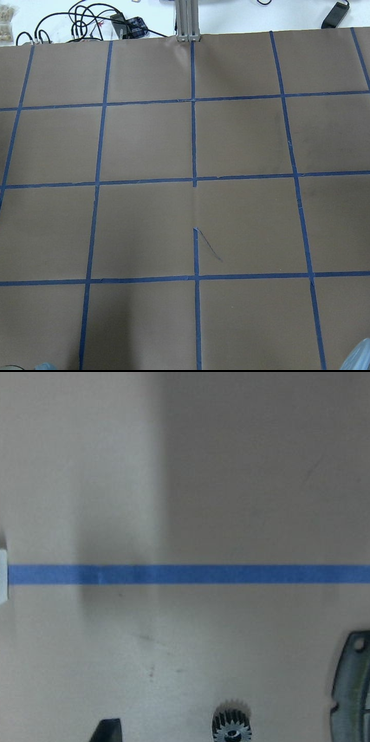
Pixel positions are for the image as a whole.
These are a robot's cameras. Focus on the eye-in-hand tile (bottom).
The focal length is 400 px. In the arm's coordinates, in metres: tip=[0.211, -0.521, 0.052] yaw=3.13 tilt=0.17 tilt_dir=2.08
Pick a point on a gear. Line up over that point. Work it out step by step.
Gear: at (232, 727)
Where the gripper would land: (225, 659)
Offset right in the image ≈ 0.002 m
Offset up in the image ≈ -0.036 m
Image right, in the arm's axes = (cos(yaw), sin(yaw)) = (cos(3.13), sin(3.13)) = (-1.000, 0.012)
Image up, in the arm's axes = (-sin(yaw), cos(yaw)) = (-0.012, -1.000)
Move = offset right × image right + offset up × image up = 0.002 × (-1.000, 0.012) + (-0.036) × (-0.012, -1.000) = (-0.002, 0.036) m
Target = tip + move = (0.211, -0.521) + (-0.002, 0.036) = (0.209, -0.485) m
Length of the move = √((-0.002)² + 0.036²) = 0.036 m
Lined up before moving (within 0.02 m)? 0.036 ≥ 0.02, so no
